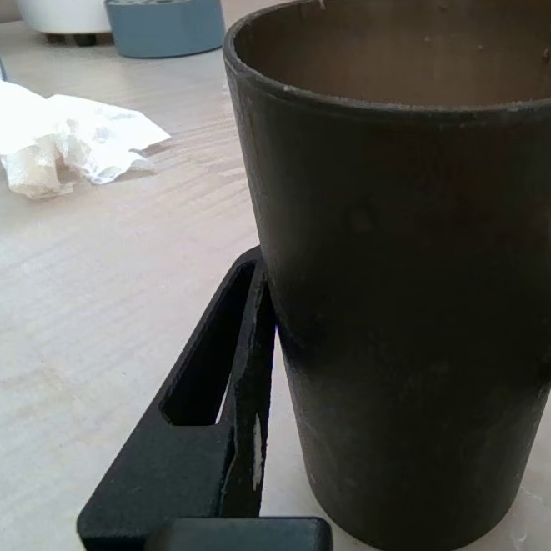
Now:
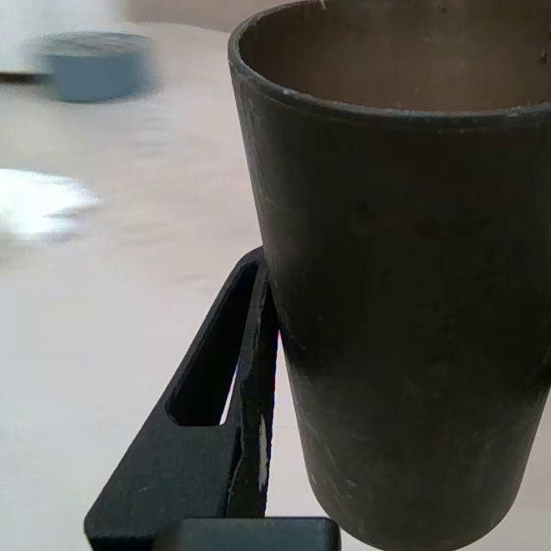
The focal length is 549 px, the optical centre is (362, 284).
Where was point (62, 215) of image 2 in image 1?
[127, 149]
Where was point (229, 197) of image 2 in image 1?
hidden
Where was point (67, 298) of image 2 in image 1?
[135, 232]
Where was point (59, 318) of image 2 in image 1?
[125, 253]
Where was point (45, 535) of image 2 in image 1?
hidden
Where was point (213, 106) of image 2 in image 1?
hidden
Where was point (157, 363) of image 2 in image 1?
hidden
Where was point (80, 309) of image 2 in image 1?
[149, 244]
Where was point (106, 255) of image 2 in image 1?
[179, 190]
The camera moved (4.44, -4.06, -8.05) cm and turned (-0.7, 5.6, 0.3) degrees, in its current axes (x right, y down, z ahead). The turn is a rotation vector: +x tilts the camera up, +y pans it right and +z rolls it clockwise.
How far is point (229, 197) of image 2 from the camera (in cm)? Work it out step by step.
Match in image 1: hidden, so can't triangulate
Depth ≈ 48.7 cm
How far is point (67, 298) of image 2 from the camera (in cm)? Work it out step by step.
Match in image 1: (135, 232)
Lens distortion: small
With the camera's turn undone = (135, 232) rotated by (0.7, -5.6, -0.3) degrees = (69, 224)
Parallax in y = 224 - 298 = -74 px
Pixels from centre = 224 - 284 = -60 px
Depth = (focal length × move down - pixels from centre × move ahead) / parallax = (549 × (-4.06) - (-60) × (-8.05)) / (-74) = (-2228.94 - 483) / (-74) = -2711.94 / (-74) = 36.6 cm
